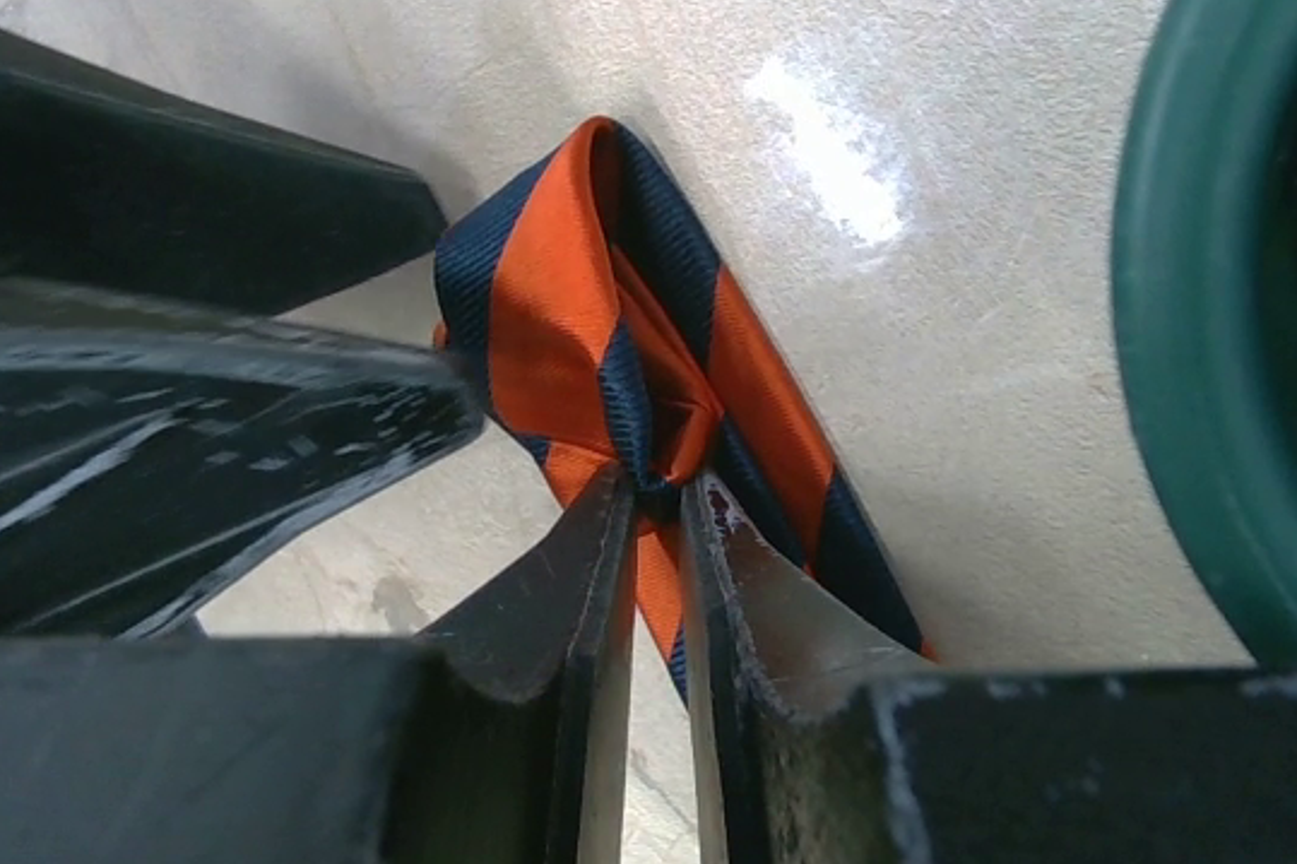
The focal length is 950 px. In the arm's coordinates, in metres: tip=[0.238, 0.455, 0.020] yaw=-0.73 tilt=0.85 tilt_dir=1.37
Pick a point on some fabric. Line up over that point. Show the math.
Fabric: pixel (612, 342)
Where the gripper would land: (684, 469)
Error right in the image ≈ 0.000 m
Error up in the image ≈ 0.024 m
Image right, in the arm's axes = (cos(yaw), sin(yaw)) = (cos(-0.73), sin(-0.73)) = (0.745, -0.667)
Image up, in the arm's axes = (-sin(yaw), cos(yaw)) = (0.667, 0.745)
Move = error right × image right + error up × image up = 0.000 × (0.745, -0.667) + 0.024 × (0.667, 0.745) = (0.016, 0.018) m
Goal = tip + move = (0.238, 0.455) + (0.016, 0.018) = (0.254, 0.473) m
Distance to move = √(0.016² + 0.018²) = 0.024 m
Already lined up (within 0.02 m)? 0.024 ≥ 0.02, so no
